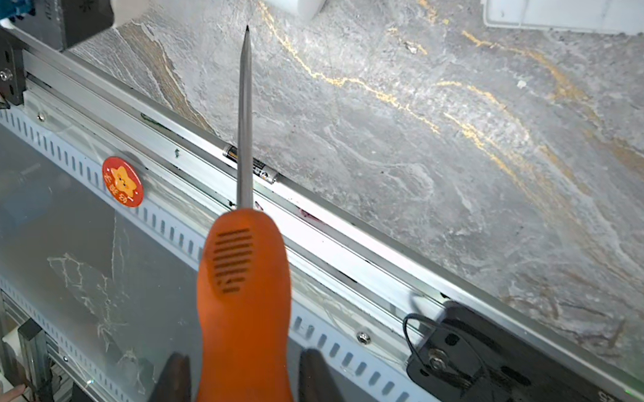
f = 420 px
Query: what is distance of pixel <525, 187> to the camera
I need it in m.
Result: roughly 0.229 meters
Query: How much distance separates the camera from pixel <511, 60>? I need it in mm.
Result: roughly 201 millimeters
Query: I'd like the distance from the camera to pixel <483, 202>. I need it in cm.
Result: roughly 24.1 centimeters
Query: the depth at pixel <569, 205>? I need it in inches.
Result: roughly 8.9 inches
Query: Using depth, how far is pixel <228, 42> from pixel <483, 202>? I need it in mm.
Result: roughly 170 millimeters
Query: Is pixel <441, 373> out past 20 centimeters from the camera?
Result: yes
